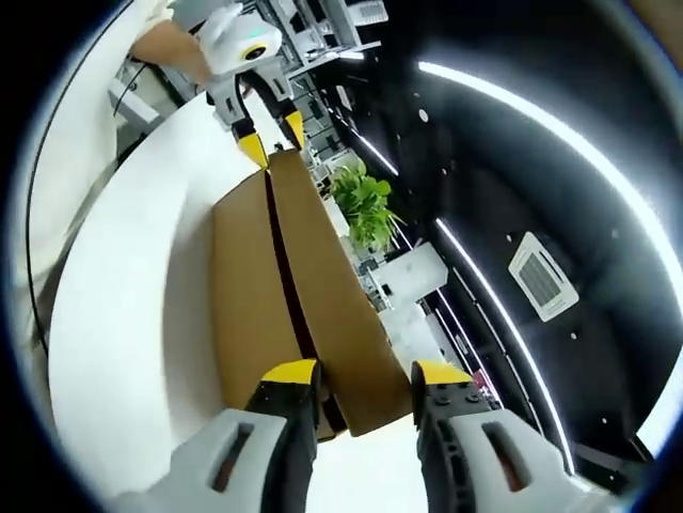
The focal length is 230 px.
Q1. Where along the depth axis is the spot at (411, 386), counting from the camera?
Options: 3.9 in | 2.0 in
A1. 3.9 in

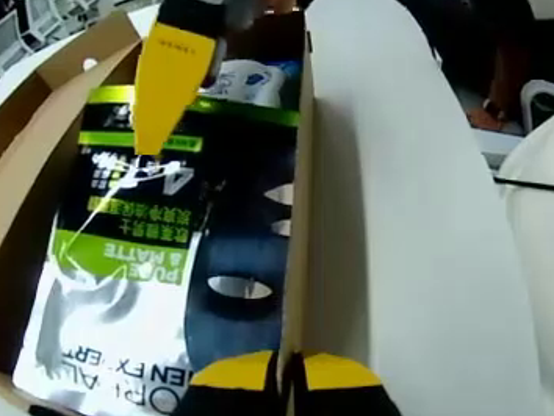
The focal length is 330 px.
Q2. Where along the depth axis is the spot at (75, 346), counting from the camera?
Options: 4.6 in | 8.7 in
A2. 4.6 in

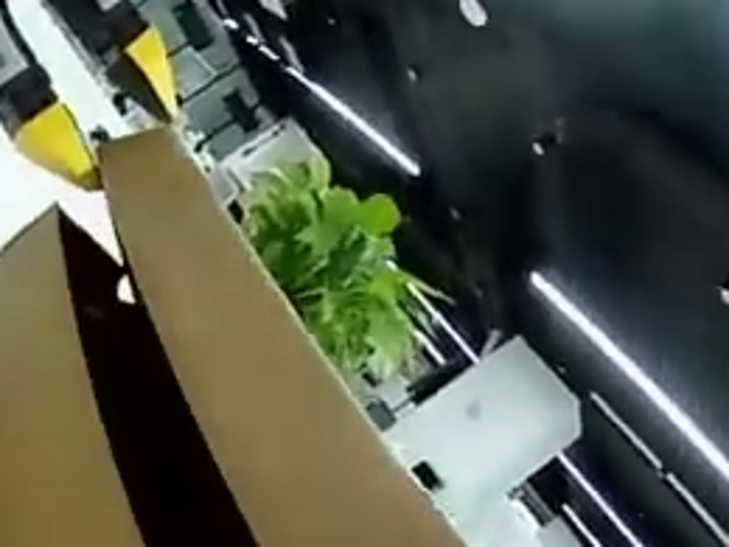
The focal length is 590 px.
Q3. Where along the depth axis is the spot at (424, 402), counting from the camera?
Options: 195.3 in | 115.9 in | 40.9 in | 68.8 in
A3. 195.3 in

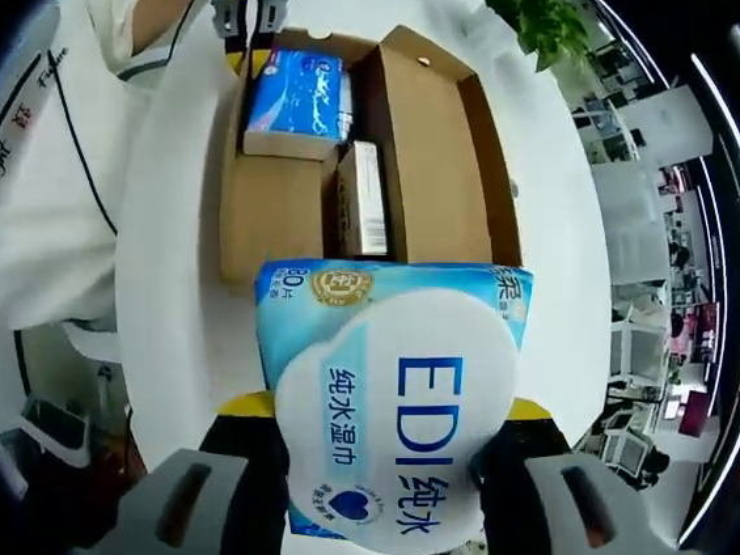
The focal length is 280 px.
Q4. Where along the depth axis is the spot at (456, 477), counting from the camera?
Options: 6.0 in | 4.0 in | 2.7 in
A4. 2.7 in

